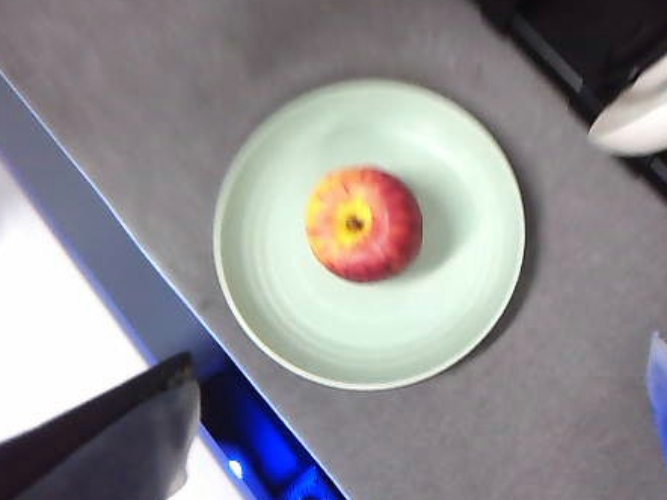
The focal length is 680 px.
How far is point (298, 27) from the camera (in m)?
0.491
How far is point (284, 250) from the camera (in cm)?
44.7
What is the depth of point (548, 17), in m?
0.479
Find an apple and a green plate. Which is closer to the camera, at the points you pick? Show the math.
Apple: pixel (362, 224), depth ≈ 39.0 cm
Green plate: pixel (441, 319), depth ≈ 43.3 cm
Depths: 39.0 < 43.3
Closer: apple
